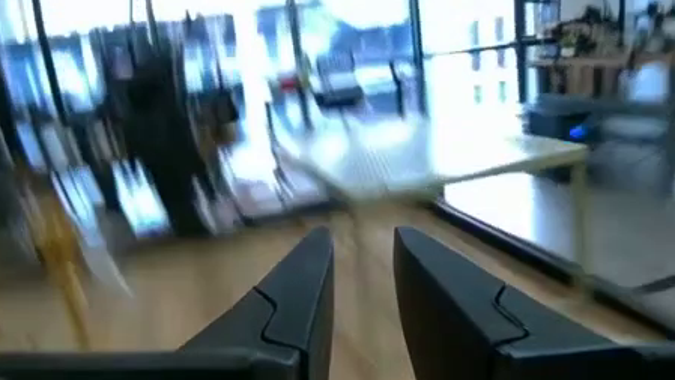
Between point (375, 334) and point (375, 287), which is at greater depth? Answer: Point (375, 287)
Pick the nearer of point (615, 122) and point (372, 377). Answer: Point (372, 377)
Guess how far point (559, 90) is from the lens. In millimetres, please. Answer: Approx. 3693 mm
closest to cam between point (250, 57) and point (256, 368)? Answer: Point (256, 368)
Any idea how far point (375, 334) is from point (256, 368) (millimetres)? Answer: Approx. 452 mm
